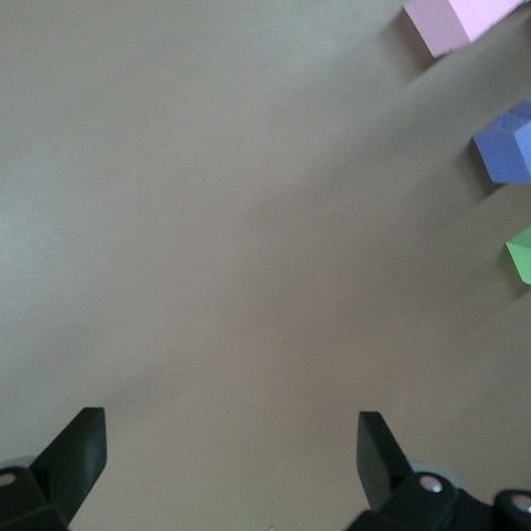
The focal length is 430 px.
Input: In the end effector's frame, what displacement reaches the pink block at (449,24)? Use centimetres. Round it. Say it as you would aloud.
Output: eighteen centimetres to the right, twenty-seven centimetres up, twenty-five centimetres forward
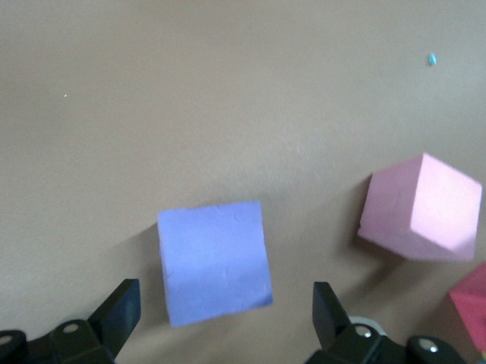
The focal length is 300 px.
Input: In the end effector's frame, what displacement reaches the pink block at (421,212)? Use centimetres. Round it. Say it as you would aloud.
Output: fourteen centimetres to the right, four centimetres up, five centimetres forward
